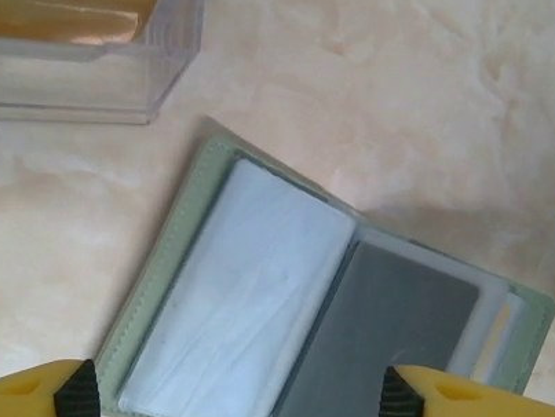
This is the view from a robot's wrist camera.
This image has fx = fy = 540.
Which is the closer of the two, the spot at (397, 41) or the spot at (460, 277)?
the spot at (460, 277)
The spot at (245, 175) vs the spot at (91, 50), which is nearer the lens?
the spot at (91, 50)
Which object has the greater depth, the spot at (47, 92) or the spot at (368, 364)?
the spot at (368, 364)
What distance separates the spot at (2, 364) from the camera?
16.9 cm
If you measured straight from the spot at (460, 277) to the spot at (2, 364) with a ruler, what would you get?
15.4 cm
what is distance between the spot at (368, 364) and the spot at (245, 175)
8.0 cm
